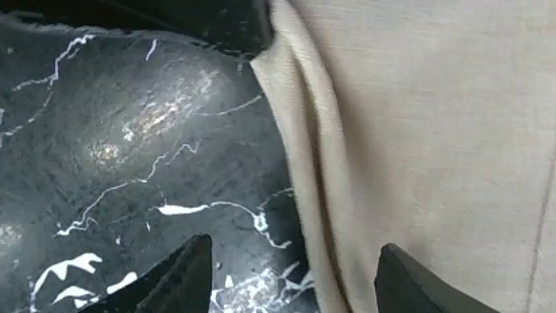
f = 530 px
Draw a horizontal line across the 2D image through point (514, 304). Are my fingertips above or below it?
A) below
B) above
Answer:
B)
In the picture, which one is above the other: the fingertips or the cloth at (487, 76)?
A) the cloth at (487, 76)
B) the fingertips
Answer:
A)
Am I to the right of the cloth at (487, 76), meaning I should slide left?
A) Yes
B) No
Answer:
B)
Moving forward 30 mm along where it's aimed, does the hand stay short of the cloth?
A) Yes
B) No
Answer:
A)
